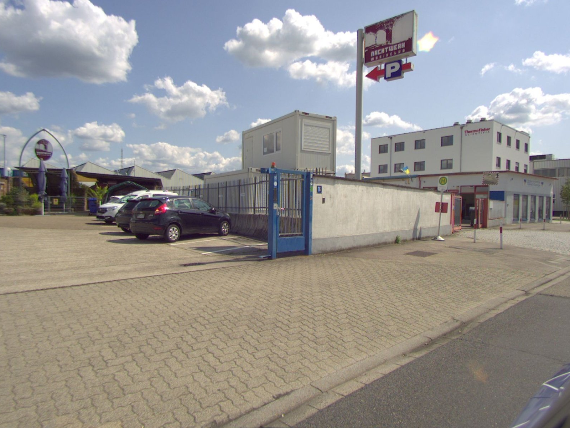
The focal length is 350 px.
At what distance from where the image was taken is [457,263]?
30.1 feet

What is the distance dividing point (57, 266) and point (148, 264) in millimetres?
1711

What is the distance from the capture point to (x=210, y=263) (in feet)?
25.1

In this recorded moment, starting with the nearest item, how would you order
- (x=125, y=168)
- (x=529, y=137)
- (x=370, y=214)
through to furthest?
(x=370, y=214)
(x=529, y=137)
(x=125, y=168)

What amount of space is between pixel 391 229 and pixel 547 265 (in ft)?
14.3

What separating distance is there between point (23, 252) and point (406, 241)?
1195 cm

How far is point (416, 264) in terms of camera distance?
336 inches

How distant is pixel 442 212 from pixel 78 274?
1334 centimetres

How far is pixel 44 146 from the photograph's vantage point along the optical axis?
1294 inches

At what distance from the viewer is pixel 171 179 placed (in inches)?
2970

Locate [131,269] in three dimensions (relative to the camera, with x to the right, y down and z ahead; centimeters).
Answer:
(-296, 104, 672)

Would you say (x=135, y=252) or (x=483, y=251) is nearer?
(x=135, y=252)

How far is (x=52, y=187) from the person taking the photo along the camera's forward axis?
1632 inches

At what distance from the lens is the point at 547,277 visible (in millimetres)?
8399

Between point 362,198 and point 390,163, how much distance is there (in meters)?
56.7

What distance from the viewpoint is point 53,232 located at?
13314 millimetres

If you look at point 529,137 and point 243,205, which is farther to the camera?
point 529,137

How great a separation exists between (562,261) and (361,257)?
650cm

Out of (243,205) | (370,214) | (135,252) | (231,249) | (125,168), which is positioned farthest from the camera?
(125,168)

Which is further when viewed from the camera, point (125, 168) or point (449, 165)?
point (125, 168)

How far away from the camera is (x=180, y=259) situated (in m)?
8.11

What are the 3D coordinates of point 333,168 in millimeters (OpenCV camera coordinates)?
(2432, -2185, 17818)

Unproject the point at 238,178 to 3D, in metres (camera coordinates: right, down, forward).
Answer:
(-2.15, -1.60, 16.33)
